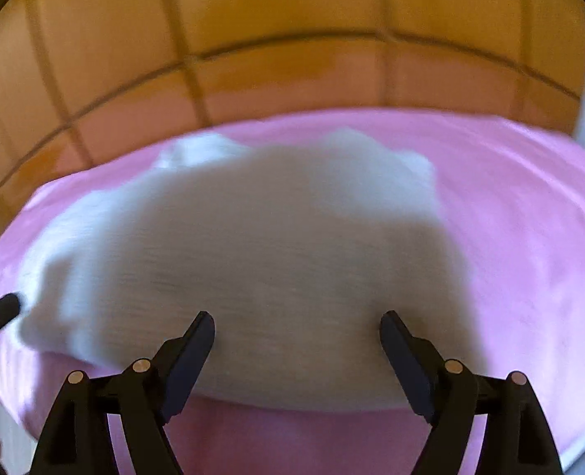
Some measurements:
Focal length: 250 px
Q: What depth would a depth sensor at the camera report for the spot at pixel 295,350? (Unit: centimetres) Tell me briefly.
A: 12.4 centimeters from the camera.
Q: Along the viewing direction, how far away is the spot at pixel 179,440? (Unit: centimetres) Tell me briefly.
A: Around 10.0 centimeters.
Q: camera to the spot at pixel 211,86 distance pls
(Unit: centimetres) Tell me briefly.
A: Roughly 41.3 centimeters from the viewpoint.
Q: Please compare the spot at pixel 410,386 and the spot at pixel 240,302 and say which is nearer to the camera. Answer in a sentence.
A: Pretty sure it's the spot at pixel 410,386.
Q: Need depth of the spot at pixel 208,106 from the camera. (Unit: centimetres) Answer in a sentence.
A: It's about 44.3 centimeters away.
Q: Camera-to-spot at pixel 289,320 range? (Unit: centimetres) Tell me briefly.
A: 13.5 centimeters or so.
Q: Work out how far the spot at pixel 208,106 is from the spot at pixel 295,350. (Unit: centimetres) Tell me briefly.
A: Roughly 48.4 centimeters.
